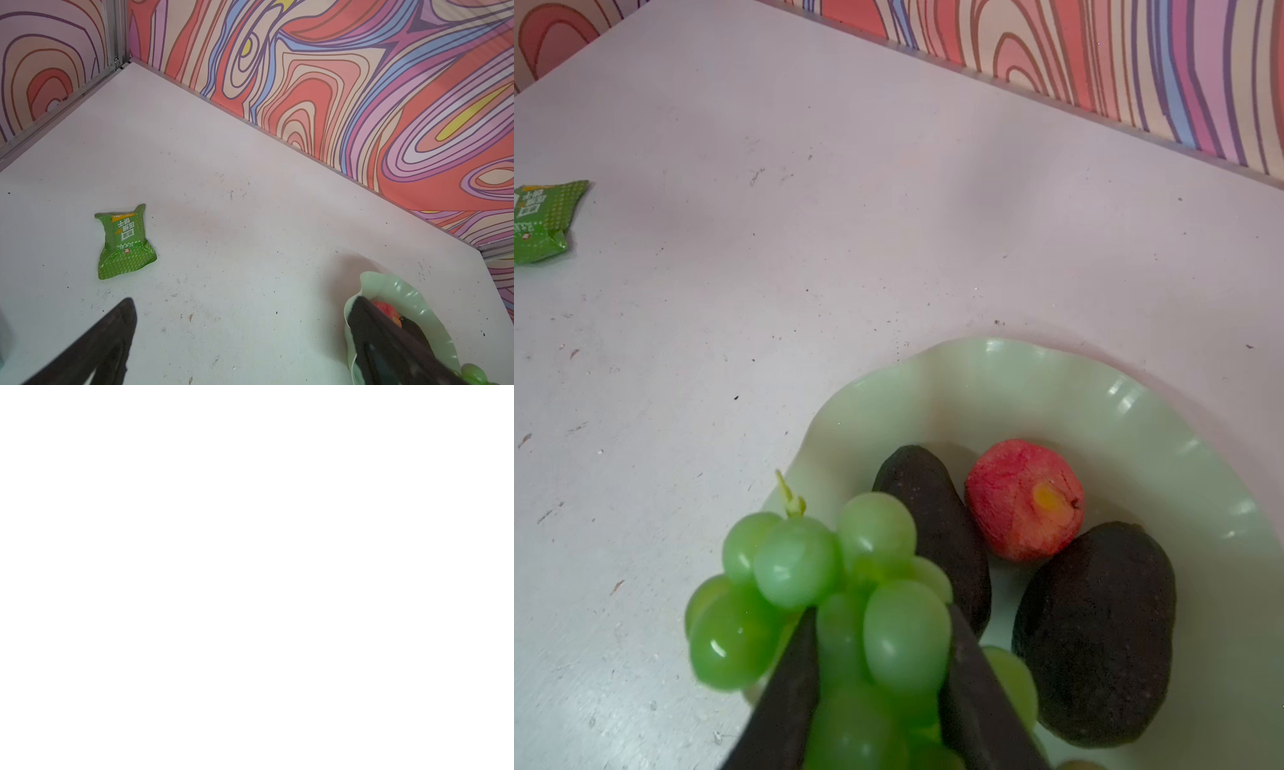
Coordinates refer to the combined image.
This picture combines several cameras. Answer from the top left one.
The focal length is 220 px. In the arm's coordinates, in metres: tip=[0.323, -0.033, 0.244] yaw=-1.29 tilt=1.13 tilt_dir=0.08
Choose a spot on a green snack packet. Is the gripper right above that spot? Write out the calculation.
Green snack packet: at (123, 239)
Spot straight below the gripper: (164, 342)
Error right in the image ≈ -0.075 m
Error up in the image ≈ 0.104 m
Image right, in the arm's axes = (cos(yaw), sin(yaw)) = (cos(-1.29), sin(-1.29)) = (0.277, -0.961)
Image up, in the arm's axes = (-sin(yaw), cos(yaw)) = (0.961, 0.277)
Move = error right * image right + error up * image up = -0.075 * (0.277, -0.961) + 0.104 * (0.961, 0.277) = (0.079, 0.101) m
New position = tip + move = (0.323, -0.033) + (0.079, 0.101) = (0.402, 0.068) m
Length of the move = sqrt(0.079^2 + 0.101^2) = 0.128 m
Lined up (within 0.02 m)? 0.128 >= 0.02, so no
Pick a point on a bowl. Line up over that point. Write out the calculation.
Bowl: at (399, 286)
Spot straight below the gripper: (164, 342)
Error right in the image ≈ 0.381 m
Error up in the image ≈ 0.076 m
Image right, in the arm's axes = (cos(yaw), sin(yaw)) = (cos(-1.29), sin(-1.29)) = (0.277, -0.961)
Image up, in the arm's axes = (-sin(yaw), cos(yaw)) = (0.961, 0.277)
Move = error right * image right + error up * image up = 0.381 * (0.277, -0.961) + 0.076 * (0.961, 0.277) = (0.179, -0.345) m
New position = tip + move = (0.323, -0.033) + (0.179, -0.345) = (0.502, -0.378) m
Length of the move = sqrt(0.179^2 + (-0.345)^2) = 0.389 m
Already lined up (within 0.02 m)? 0.389 >= 0.02, so no
